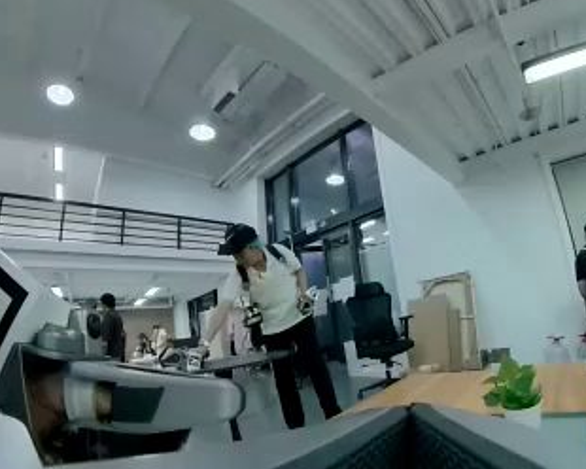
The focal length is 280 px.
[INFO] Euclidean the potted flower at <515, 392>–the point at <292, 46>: 2.01m
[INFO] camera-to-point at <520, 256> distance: 2.55m
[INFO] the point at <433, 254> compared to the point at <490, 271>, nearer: The point at <490, 271>
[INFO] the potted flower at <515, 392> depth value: 0.48m
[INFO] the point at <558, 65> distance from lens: 1.19m
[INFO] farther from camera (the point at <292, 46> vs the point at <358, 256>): The point at <358, 256>
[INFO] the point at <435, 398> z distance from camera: 0.97m
